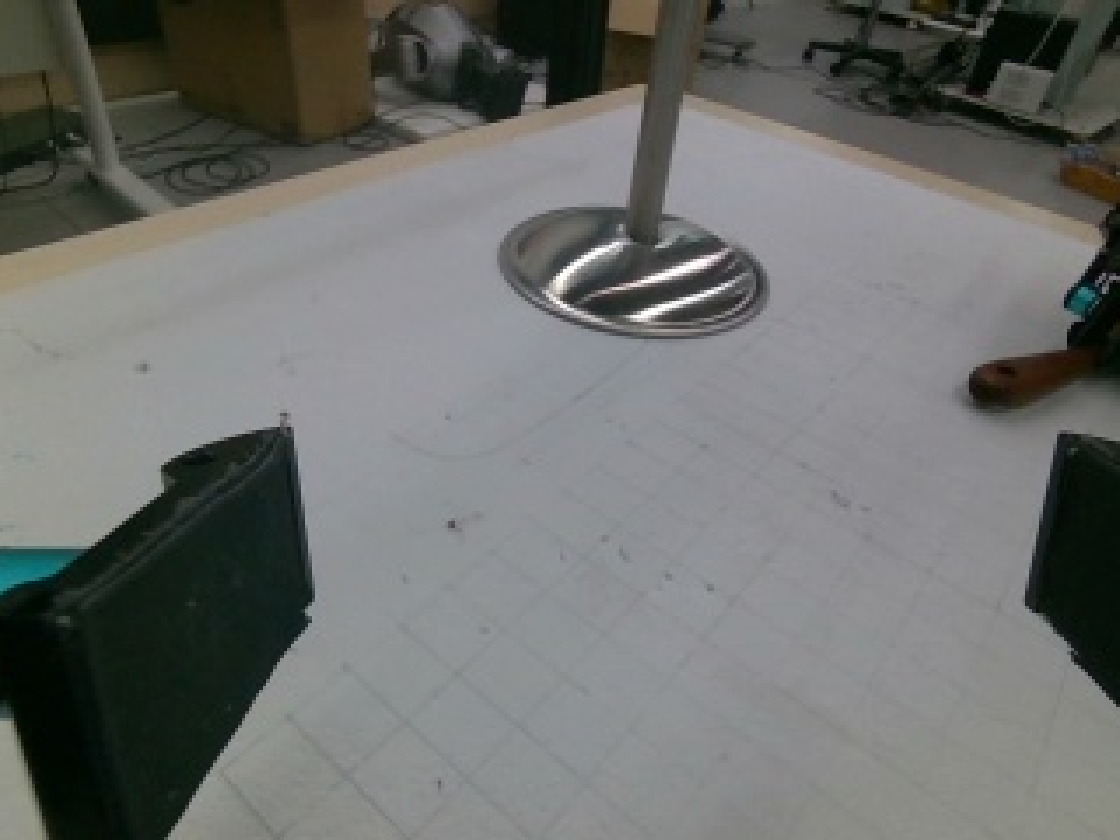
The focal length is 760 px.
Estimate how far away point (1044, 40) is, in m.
2.96
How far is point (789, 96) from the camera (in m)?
3.07
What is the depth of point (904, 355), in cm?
38.9
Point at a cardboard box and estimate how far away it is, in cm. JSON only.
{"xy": [267, 57], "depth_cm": 202.7}
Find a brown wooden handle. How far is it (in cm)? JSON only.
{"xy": [1009, 383], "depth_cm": 35.1}
